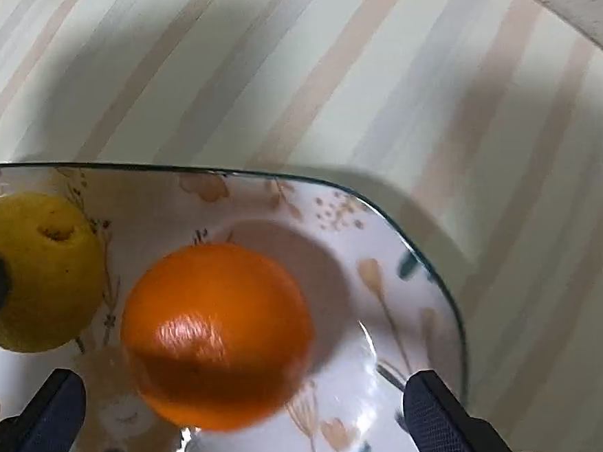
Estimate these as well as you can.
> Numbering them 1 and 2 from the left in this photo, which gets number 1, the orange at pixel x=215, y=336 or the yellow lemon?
the yellow lemon
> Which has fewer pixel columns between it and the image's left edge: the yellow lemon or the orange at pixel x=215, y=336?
the yellow lemon
